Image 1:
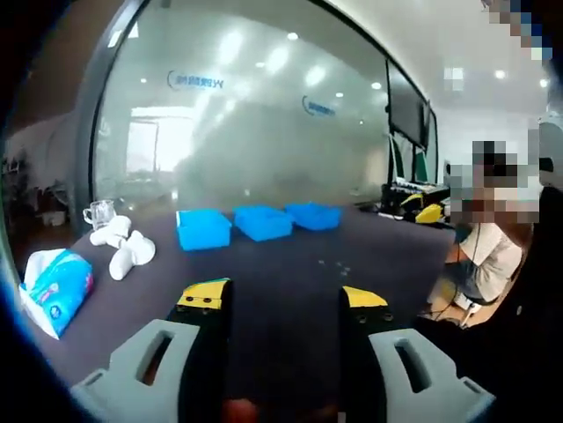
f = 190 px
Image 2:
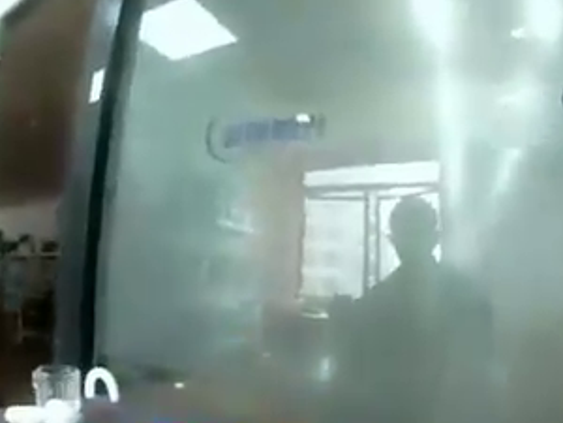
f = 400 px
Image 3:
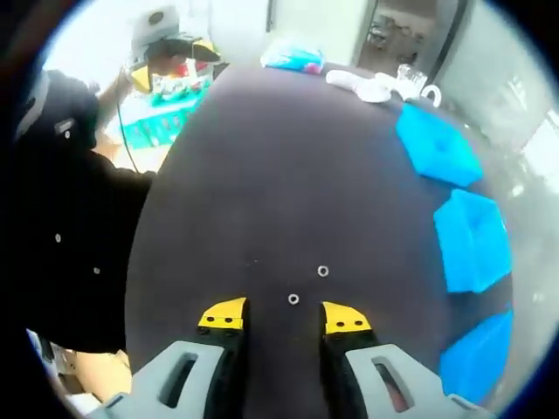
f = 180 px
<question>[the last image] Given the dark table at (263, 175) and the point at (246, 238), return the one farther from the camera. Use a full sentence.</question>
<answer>Seen from the camera, of the dark table at (263, 175) and the point at (246, 238) the further one is the dark table at (263, 175).</answer>
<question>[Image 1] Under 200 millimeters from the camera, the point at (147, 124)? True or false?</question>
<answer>false</answer>
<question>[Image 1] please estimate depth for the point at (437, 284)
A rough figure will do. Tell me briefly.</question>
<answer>The point at (437, 284) sits 229 millimeters from the camera.</answer>
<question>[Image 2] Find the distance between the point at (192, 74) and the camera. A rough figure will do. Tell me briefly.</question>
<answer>The point at (192, 74) sits 801 millimeters from the camera.</answer>
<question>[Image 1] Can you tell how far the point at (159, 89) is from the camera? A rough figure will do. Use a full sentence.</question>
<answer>The image puts the point at (159, 89) at a depth of 475 millimeters.</answer>
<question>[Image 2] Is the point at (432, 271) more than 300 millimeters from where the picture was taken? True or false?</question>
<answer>true</answer>
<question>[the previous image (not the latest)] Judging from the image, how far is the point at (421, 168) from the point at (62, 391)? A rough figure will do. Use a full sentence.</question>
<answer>In the real scene, the point at (421, 168) and the point at (62, 391) are separated by 687 millimeters, point to point.</answer>
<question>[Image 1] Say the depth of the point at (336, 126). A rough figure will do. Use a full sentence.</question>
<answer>The camera is separated from the point at (336, 126) by 999 millimeters.</answer>
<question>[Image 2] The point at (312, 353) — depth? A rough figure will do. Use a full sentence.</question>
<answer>Looking through the camera, the point at (312, 353) is about 601 millimeters away.</answer>
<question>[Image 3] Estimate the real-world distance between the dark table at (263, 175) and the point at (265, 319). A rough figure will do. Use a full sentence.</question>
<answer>The dark table at (263, 175) and the point at (265, 319) sit about 142 millimeters from each other.</answer>
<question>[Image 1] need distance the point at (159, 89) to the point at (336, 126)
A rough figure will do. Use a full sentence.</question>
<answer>The direct distance between the point at (159, 89) and the point at (336, 126) works out to 927 millimeters.</answer>
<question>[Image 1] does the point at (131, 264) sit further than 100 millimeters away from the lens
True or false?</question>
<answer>true</answer>
